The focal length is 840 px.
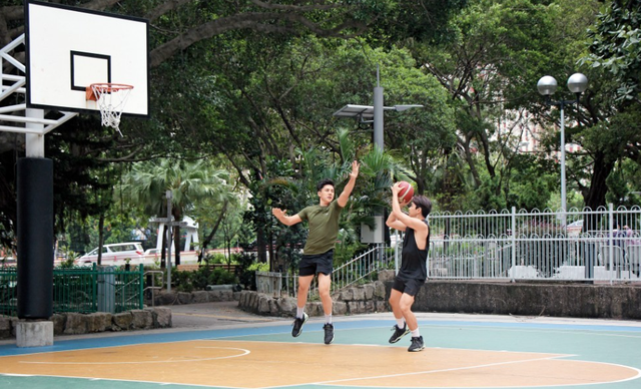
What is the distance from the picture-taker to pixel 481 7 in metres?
32.6

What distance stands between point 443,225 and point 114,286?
722cm

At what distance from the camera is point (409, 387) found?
759 centimetres

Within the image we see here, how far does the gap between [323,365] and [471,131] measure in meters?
26.8

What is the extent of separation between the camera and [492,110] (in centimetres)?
3888

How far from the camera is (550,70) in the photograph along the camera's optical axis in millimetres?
32281

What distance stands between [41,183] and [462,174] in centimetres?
3168

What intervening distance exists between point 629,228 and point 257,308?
8.25 meters

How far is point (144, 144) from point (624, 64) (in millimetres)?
16362

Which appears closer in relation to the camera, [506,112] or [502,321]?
[502,321]

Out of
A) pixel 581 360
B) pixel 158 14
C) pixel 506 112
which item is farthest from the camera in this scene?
pixel 506 112

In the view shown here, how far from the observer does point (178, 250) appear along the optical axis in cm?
4372

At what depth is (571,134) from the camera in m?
34.3

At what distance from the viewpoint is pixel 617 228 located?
16.4 m

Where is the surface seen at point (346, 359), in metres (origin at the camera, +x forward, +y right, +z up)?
(9.89, 0.30, -1.94)

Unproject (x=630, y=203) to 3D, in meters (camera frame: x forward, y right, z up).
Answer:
(28.59, 10.56, -0.29)

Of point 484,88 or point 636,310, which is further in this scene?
point 484,88

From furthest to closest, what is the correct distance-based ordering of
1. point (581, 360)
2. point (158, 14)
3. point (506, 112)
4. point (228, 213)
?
point (228, 213)
point (506, 112)
point (158, 14)
point (581, 360)

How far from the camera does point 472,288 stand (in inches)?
709

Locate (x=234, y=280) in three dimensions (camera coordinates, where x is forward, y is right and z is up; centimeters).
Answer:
(2833, -289, -289)

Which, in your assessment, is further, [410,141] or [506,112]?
[506,112]

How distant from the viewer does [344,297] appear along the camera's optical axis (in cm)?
1845

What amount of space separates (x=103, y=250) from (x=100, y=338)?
58774 mm
